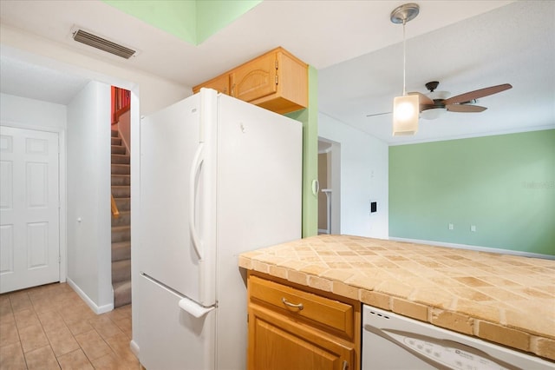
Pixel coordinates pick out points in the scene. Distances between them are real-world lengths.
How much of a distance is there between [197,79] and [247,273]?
1.64 metres

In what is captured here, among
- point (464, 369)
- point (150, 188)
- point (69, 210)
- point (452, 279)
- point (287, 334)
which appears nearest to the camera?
point (464, 369)

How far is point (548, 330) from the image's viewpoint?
0.63 meters

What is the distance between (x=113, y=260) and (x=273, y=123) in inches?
116

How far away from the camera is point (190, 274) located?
51.3 inches

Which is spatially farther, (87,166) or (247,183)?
(87,166)

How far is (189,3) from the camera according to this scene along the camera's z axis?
5.49ft

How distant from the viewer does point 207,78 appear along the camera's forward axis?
2125 millimetres

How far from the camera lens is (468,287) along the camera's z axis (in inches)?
34.9

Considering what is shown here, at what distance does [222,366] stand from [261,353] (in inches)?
8.5

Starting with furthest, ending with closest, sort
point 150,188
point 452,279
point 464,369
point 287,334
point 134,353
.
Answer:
1. point 134,353
2. point 150,188
3. point 287,334
4. point 452,279
5. point 464,369

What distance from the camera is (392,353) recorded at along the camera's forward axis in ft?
2.82

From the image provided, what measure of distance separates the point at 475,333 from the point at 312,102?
5.41 feet

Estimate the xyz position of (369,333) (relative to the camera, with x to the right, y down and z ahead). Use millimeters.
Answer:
(332, 534, 914)

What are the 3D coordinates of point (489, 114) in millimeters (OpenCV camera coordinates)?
(3560, -1187, 4270)

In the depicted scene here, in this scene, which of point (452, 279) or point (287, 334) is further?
point (287, 334)

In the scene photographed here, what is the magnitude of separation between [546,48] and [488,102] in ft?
5.11

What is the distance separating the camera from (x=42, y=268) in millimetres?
3439

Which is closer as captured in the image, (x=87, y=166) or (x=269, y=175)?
(x=269, y=175)

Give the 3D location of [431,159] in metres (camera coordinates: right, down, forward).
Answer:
(3.80, -0.63, 6.28)

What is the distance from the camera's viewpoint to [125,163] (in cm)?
440

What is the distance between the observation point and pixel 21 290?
10.7 feet

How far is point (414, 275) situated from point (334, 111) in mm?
3480
